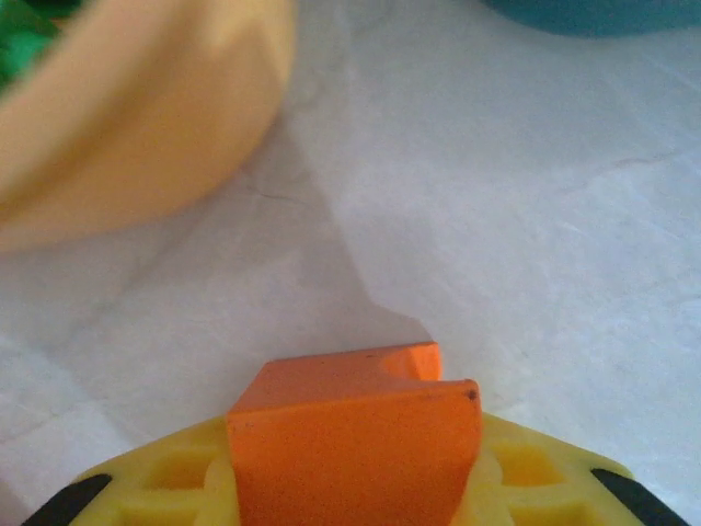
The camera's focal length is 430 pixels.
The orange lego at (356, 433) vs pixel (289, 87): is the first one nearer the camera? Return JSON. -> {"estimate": true}
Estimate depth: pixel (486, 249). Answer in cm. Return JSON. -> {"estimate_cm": 9.3}
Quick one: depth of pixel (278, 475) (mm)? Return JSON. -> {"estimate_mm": 61}
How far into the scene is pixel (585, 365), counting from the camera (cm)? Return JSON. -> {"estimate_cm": 9.3}
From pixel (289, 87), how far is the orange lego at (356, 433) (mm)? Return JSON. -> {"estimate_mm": 73}
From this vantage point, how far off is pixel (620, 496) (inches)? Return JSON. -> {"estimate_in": 2.2}
